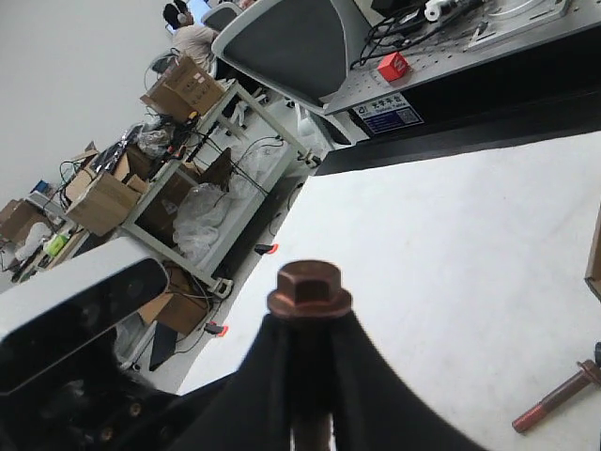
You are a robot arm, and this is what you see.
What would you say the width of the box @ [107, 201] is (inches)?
roughly 6.4 in
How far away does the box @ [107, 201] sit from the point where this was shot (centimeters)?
roughly 169.2 cm
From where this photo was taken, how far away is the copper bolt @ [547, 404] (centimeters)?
roughly 32.8 cm
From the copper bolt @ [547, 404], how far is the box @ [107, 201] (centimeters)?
roughly 163.5 cm
